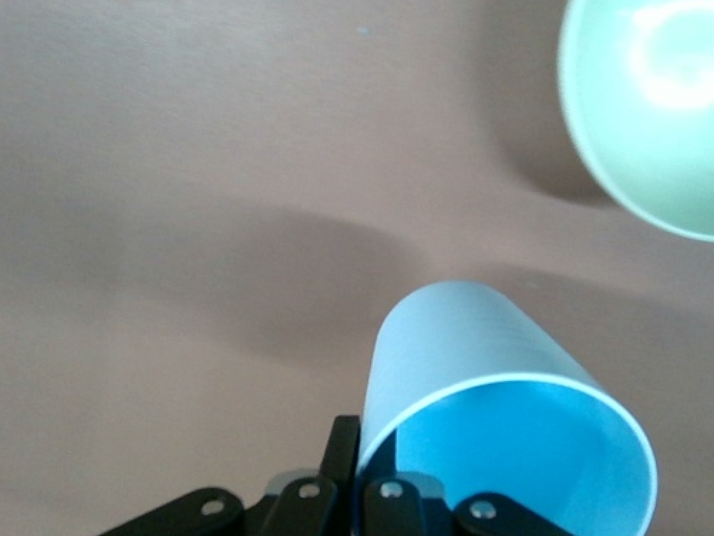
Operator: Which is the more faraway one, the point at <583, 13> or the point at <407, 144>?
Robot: the point at <407, 144>
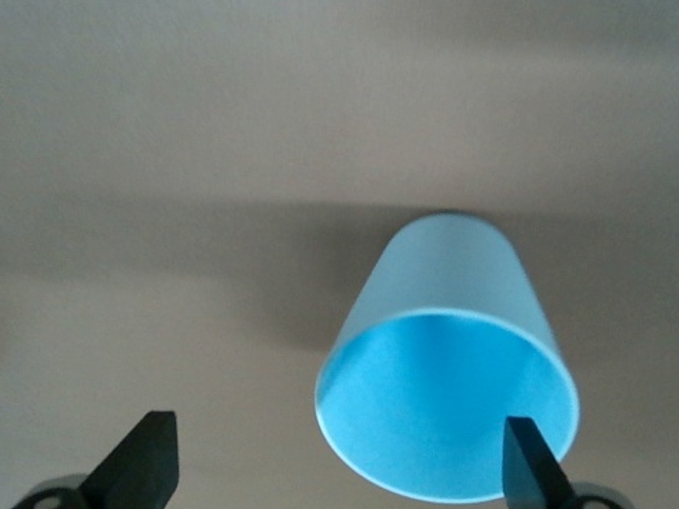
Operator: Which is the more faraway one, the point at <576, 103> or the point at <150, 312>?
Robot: the point at <150, 312>
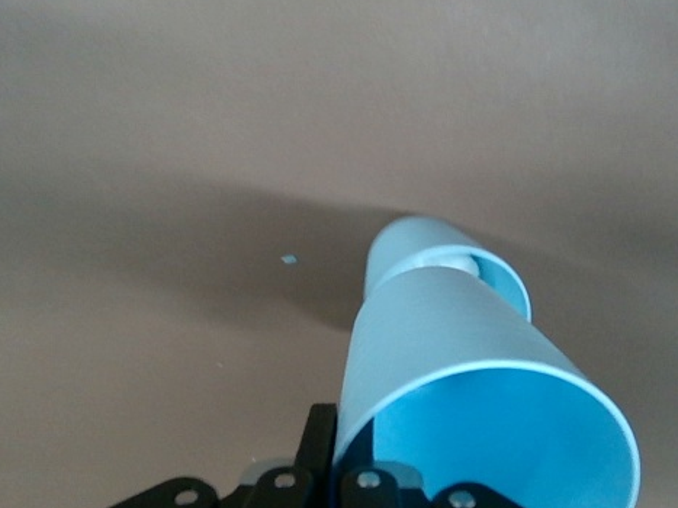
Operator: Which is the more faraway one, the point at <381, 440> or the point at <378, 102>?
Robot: the point at <378, 102>
